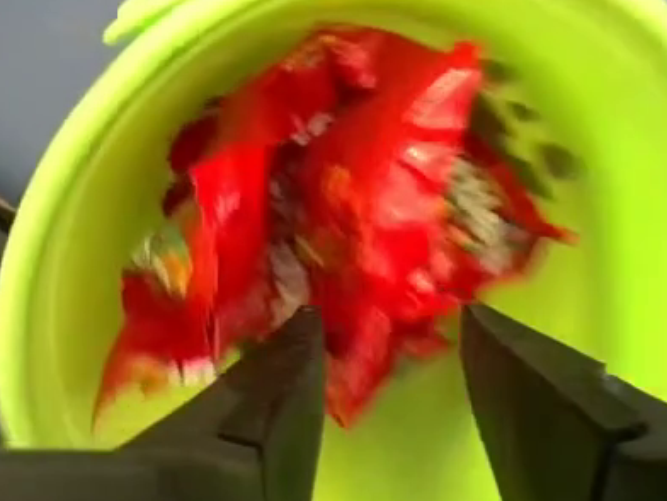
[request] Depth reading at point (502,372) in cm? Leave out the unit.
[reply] 8.2
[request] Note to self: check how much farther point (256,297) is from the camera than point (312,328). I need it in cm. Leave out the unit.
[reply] 2.2
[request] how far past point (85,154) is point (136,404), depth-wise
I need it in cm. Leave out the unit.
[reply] 2.8
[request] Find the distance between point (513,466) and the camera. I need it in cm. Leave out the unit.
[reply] 8.0
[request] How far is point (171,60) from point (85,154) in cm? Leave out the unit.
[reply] 1.9
